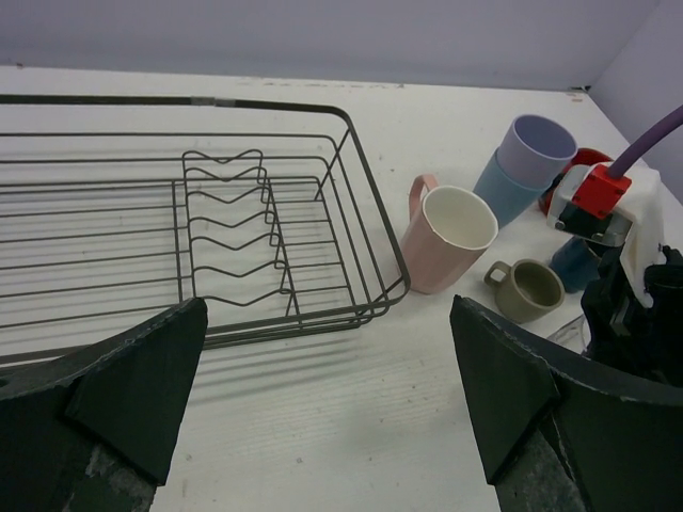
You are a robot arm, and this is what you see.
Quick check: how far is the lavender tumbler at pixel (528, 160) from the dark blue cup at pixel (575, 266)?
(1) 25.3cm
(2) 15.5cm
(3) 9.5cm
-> 2
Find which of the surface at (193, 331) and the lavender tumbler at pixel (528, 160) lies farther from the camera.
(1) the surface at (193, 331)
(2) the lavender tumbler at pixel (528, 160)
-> 2
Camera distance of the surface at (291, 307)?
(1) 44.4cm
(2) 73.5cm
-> 1
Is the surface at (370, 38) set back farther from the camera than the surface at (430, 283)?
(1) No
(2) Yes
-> 2
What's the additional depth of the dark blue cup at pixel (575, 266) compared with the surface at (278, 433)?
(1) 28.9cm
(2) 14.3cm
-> 2
